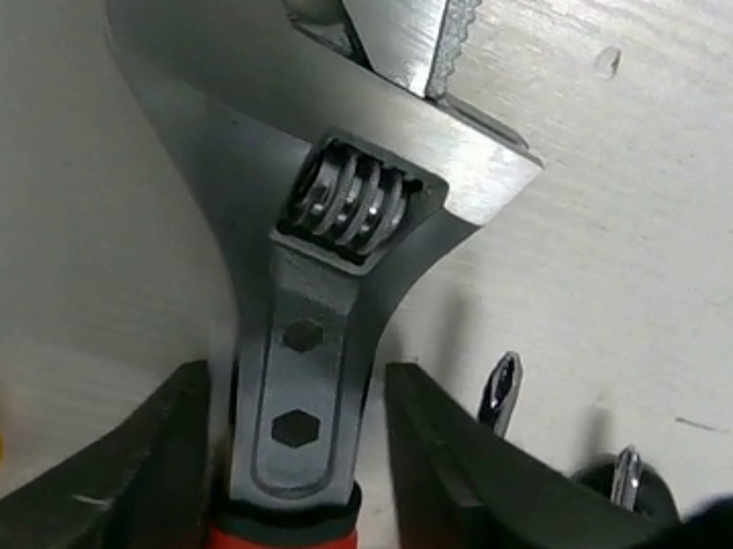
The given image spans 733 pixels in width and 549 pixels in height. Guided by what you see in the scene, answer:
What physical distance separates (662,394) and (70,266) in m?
0.116

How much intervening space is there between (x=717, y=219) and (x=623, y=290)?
0.020 m

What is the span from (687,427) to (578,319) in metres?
0.040

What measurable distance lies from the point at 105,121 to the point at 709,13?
0.093 meters

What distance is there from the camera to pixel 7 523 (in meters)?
0.075

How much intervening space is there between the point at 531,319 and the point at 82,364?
0.271 ft

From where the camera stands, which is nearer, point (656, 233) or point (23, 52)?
point (23, 52)

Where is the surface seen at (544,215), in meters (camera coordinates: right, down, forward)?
(0.030, -0.010, 0.139)

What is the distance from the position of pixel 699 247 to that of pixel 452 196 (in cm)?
5.3

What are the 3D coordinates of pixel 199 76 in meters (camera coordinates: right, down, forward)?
(-0.023, -0.027, 0.107)

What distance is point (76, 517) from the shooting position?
0.077 metres

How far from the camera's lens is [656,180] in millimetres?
138

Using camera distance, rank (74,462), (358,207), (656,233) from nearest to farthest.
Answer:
(74,462)
(358,207)
(656,233)

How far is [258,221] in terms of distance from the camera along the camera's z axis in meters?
0.121

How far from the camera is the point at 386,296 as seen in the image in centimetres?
13.4

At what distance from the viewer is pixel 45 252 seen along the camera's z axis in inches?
5.12

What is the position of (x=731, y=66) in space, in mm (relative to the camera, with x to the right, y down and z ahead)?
(57, -33, 129)

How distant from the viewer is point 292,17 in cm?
10.8

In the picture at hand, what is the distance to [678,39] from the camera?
125mm

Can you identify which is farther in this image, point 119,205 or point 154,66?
point 119,205

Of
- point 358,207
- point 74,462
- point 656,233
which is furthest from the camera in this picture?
point 656,233

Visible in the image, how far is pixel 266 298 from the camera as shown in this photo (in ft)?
0.426
